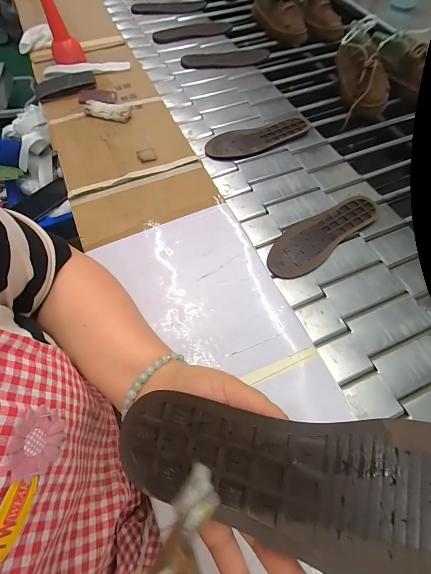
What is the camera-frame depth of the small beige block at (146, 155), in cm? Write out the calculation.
Edge pixels: (137, 158), (155, 153)
True size parallel to the image plane ≈ 3.6 cm
Size in pixels = √((155 − 137)² + (158 − 153)²) = 19 px
Focal length ≈ 270 px
Distance = focal length × true size ÷ size in pixels = 270 × 3.6 ÷ 19 = 51.2 cm
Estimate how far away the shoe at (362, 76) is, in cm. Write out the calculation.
Edge pixels: (351, 40), (374, 117)
True size parallel to the image plane ≈ 19.7 cm
Size in pixels = √((374 − 351)² + (117 − 40)²) = 80 px
Distance = focal length × true size ÷ size in pixels = 270 × 19.7 ÷ 80 = 66.5 cm
